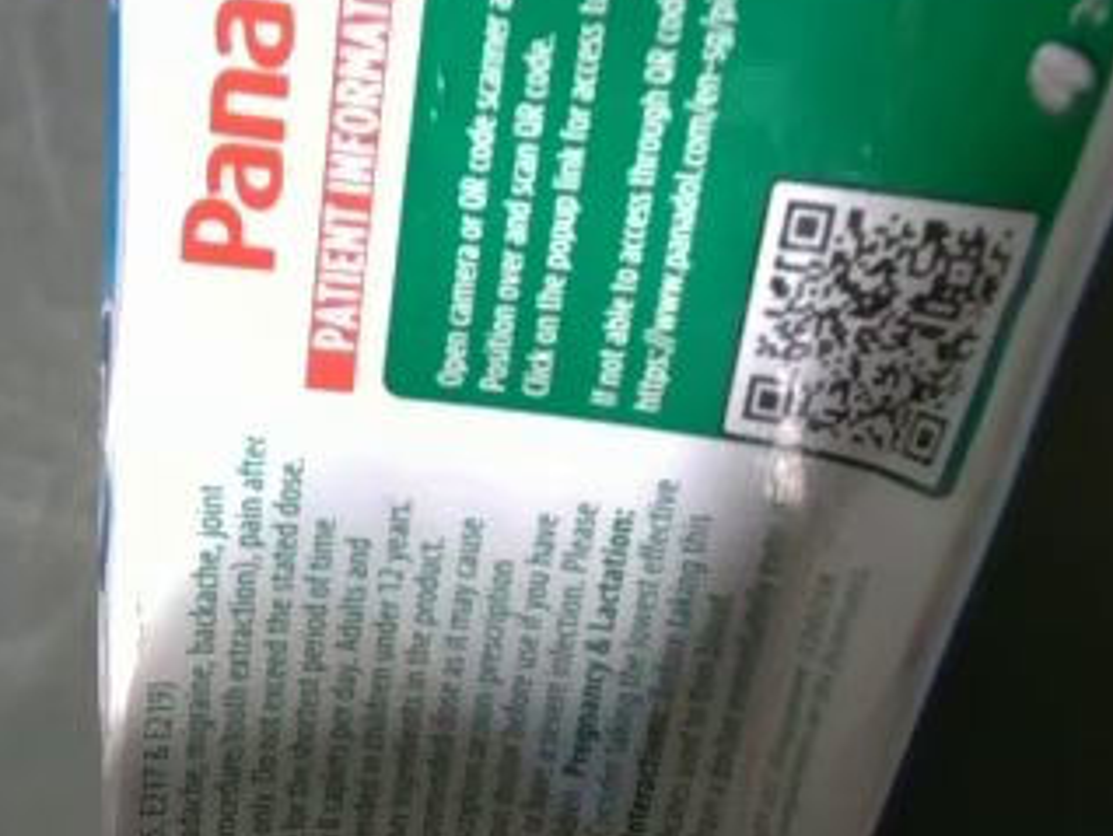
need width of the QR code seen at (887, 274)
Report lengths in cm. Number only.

1.3

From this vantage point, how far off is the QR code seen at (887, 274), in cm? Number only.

5.6

